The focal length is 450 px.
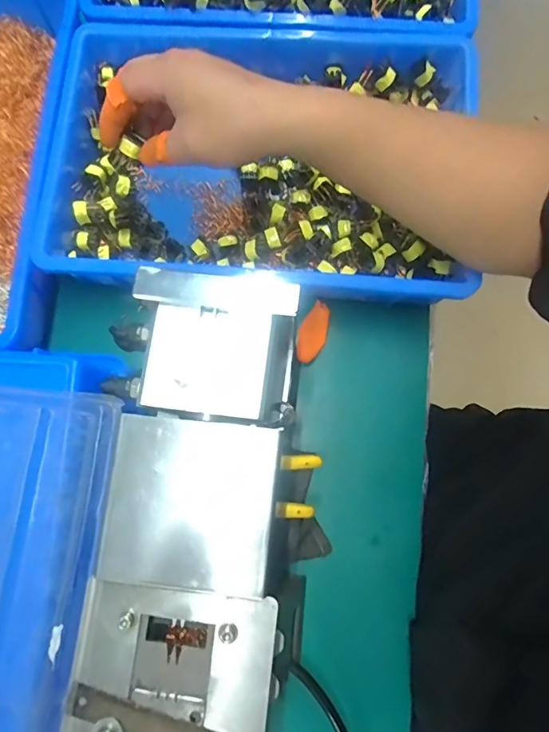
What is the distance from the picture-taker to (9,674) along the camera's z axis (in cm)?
25.7

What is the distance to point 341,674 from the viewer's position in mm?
356

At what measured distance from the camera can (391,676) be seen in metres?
0.359

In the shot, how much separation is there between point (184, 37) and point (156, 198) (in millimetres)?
150

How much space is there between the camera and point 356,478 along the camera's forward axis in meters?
0.391

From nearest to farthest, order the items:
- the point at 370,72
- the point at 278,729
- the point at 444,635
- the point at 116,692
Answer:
the point at 116,692 → the point at 444,635 → the point at 278,729 → the point at 370,72

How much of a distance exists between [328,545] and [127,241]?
0.325m

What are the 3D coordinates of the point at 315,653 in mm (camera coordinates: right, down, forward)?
(33, 230, 356)

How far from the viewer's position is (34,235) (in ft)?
1.211

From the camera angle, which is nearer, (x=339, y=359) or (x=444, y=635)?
(x=444, y=635)

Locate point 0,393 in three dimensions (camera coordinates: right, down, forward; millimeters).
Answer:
(-175, 18, 284)

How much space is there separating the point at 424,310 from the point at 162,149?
10.30 inches

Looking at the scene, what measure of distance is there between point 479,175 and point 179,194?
27.7cm

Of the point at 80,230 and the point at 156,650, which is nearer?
the point at 156,650

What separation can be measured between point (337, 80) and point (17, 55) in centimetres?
30.9

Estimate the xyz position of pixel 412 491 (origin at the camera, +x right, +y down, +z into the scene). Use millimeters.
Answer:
(120, 109, 388)

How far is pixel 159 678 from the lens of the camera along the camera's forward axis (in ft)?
0.848

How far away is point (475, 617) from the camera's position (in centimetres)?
29.2

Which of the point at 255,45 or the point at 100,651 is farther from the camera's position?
the point at 255,45

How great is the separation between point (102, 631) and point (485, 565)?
0.811 feet

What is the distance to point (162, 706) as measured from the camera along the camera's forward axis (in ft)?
0.834

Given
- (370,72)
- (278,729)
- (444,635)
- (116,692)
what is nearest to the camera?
(116,692)

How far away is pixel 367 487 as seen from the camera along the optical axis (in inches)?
15.32
